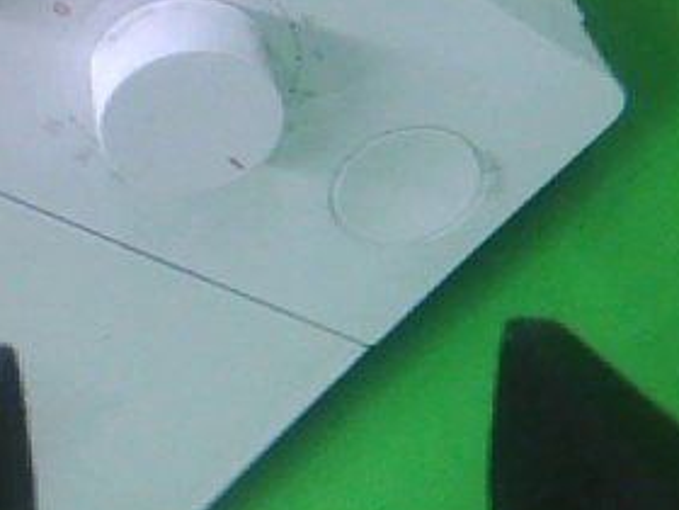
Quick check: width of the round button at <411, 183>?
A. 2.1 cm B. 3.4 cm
B.
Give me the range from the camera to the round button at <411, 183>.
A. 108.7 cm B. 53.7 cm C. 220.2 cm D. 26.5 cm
D.
